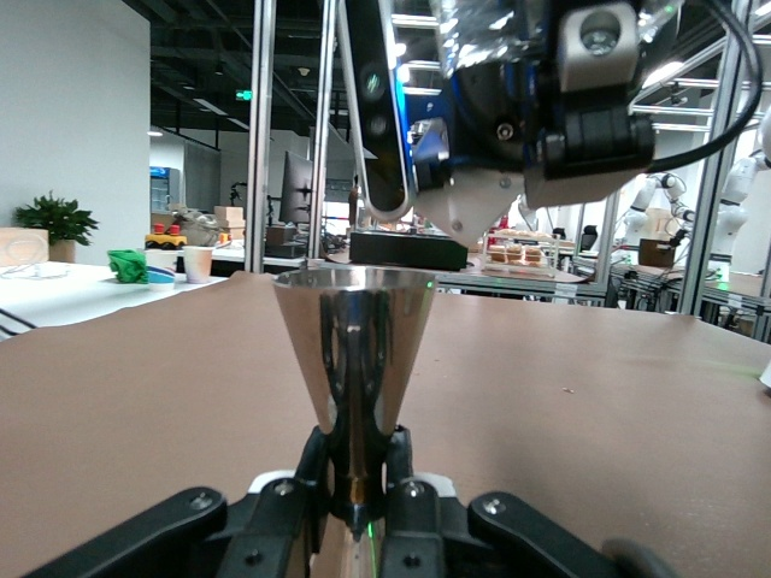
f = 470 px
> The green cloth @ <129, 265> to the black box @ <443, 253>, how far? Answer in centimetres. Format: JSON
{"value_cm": 117.5}
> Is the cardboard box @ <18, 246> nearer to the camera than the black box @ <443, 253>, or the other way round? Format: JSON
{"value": "cardboard box"}
